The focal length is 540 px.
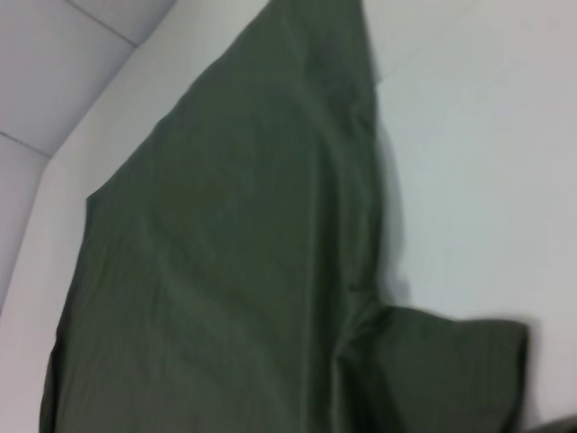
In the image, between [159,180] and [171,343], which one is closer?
[171,343]

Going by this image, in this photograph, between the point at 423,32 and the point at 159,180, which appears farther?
the point at 159,180

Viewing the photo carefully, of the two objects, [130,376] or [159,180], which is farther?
[159,180]

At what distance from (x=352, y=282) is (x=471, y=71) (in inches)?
5.68

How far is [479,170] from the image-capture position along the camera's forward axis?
292 mm

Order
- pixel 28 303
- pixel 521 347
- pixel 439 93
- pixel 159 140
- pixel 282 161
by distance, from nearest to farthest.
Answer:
pixel 521 347, pixel 439 93, pixel 282 161, pixel 159 140, pixel 28 303

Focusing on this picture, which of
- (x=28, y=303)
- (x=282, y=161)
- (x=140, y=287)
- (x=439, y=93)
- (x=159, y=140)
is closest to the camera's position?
(x=439, y=93)

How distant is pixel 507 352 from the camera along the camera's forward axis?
238 mm

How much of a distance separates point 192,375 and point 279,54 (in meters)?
0.312

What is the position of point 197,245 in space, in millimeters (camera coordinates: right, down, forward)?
(-87, 24, 501)

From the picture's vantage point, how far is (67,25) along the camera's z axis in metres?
0.979

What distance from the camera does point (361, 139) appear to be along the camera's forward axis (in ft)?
1.237

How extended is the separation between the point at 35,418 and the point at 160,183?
312mm

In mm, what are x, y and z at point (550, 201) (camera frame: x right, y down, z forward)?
(118, -8, 254)

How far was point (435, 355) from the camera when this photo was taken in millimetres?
264

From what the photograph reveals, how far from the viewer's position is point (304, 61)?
1.610 ft

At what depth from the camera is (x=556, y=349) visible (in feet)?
0.735

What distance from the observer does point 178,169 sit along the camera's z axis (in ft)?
2.034

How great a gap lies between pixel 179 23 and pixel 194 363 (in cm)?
64.2

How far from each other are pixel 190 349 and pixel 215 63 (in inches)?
14.95

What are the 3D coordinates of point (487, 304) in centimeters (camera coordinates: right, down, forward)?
(9.0, 3.9, 25.6)

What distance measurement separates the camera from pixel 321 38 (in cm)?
48.4

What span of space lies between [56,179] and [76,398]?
0.645 m
